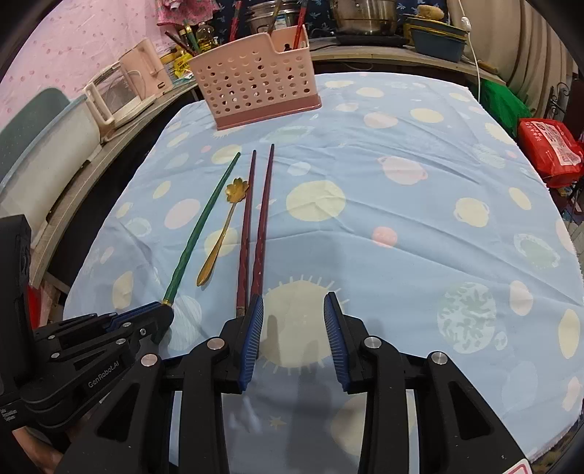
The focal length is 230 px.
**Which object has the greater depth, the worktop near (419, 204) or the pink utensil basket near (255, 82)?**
The pink utensil basket.

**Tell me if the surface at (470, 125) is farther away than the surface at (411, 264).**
Yep.

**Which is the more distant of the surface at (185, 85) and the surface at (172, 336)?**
The surface at (185, 85).

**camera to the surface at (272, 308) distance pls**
Roughly 0.15 m.

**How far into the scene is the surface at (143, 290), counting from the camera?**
Roughly 0.19 m.

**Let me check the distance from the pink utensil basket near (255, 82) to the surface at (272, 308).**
Roughly 0.32 m.

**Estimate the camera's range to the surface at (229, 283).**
Roughly 0.17 m.

